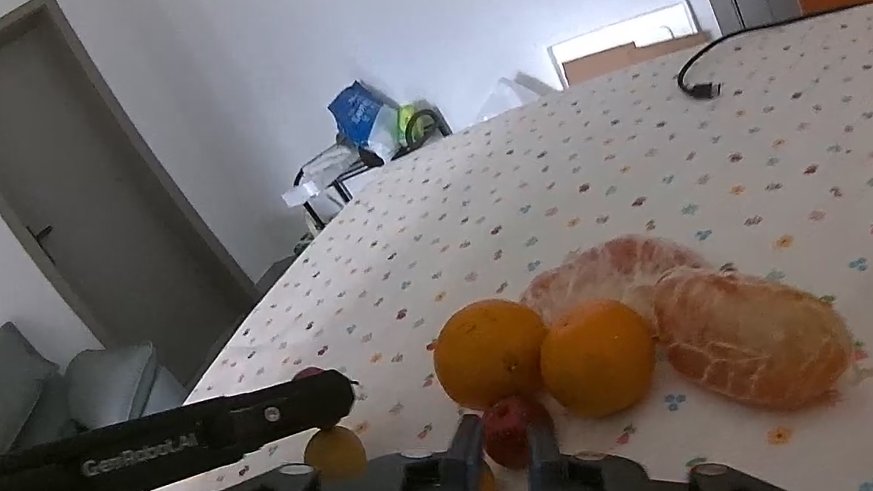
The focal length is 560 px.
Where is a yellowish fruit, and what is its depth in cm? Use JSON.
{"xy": [335, 451], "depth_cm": 20.8}
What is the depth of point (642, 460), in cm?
16.2
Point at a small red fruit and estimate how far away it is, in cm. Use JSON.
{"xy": [506, 441], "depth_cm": 17.7}
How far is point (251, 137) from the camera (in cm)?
218.1
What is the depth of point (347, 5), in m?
1.68
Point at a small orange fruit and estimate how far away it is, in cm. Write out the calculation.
Pixel: (597, 354)
Opposite edges: (597, 300), (597, 417)
Apparent size = 417 − 300 = 117 px
Real size ≈ 3.8 cm
Distance = focal length × real size / apparent size = 560 × 3.8 / 117 = 18.2 cm
